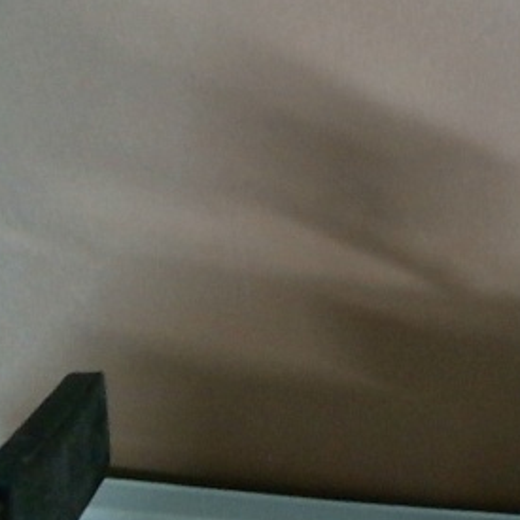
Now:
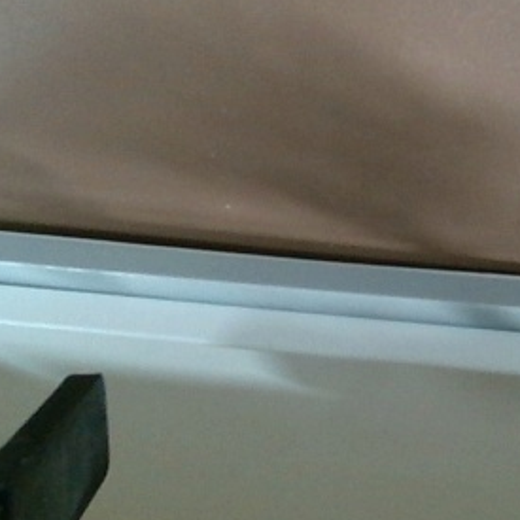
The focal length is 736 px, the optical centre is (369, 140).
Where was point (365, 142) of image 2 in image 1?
[380, 418]
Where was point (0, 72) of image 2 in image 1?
[100, 363]
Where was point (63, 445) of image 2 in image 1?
on the gripper
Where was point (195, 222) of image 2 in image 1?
[242, 469]
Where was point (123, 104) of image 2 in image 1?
[195, 388]
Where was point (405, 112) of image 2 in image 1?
[411, 399]
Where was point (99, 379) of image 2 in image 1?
on the gripper
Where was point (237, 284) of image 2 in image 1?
out of view
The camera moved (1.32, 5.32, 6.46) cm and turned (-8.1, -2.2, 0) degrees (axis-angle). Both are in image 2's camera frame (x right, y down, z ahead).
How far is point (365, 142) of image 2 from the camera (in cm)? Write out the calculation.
Same point in image 1: (380, 418)
Lens distortion: small
With the camera's turn undone = (380, 418) rotated by (8.1, 2.2, 0) degrees = (407, 305)
Parallax in y = 305 − 142 = 163 px
Pixels from centre = 305 − 140 = 165 px
Depth = (focal length × move down − pixels from centre × move ahead) ÷ parallax = (736 × 5.32 − 165 × 6.46) ÷ 163 = (3915.52 − 1065.9) ÷ 163 = 2849.62 ÷ 163 = 17.5 cm
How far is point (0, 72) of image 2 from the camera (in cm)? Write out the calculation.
Same point in image 1: (100, 363)
Lens distortion: small
With the camera's turn undone = (100, 363) rotated by (8.1, 2.2, 0) degrees = (140, 251)
Parallax in y = 251 − 72 = 179 px
Pixels from centre = 251 − 140 = 111 px
Depth = (focal length × move down − pixels from centre × move ahead) ÷ parallax = (736 × 5.32 − 111 × 6.46) ÷ 179 = (3915.52 − 717.06) ÷ 179 = 3198.46 ÷ 179 = 17.9 cm
